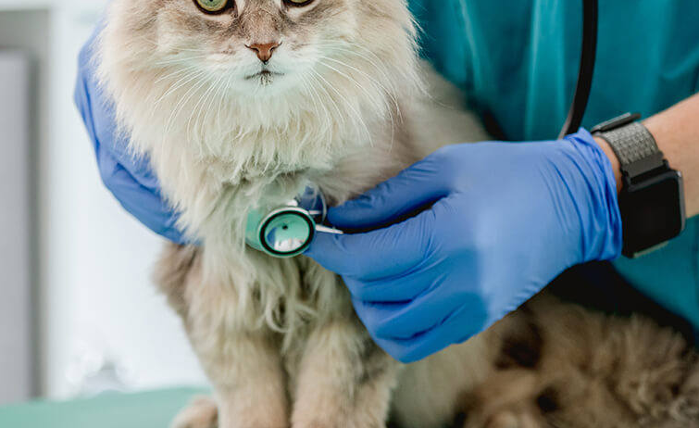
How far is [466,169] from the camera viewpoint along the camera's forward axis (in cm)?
106

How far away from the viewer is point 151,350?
2542mm

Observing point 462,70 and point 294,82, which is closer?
point 294,82

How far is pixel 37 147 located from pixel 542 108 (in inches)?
56.6

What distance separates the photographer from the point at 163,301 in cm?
127

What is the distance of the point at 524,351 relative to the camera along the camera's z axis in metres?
1.25

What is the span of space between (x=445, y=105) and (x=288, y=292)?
0.37 meters

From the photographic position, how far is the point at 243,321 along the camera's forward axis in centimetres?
109

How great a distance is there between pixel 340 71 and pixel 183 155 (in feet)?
0.63

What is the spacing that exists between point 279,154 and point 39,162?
4.77 ft

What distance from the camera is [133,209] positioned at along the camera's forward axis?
120 cm

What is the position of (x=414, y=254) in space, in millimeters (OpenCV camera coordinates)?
(69, 43, 1024)

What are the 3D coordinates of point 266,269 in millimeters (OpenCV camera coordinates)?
(-92, 61, 1064)

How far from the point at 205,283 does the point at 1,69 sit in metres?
1.30

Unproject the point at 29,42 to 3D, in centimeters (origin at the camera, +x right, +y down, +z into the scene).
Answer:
(-76, -41, 228)

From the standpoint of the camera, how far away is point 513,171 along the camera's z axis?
41.9 inches

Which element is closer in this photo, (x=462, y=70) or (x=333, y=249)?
(x=333, y=249)

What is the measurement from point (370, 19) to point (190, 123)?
223mm

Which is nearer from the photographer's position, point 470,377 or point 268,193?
point 268,193

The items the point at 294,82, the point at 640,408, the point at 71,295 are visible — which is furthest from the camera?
the point at 71,295

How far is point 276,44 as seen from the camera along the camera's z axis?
36.5 inches

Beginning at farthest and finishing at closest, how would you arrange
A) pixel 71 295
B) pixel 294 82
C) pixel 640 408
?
pixel 71 295
pixel 640 408
pixel 294 82

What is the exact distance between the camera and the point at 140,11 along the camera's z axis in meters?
1.01
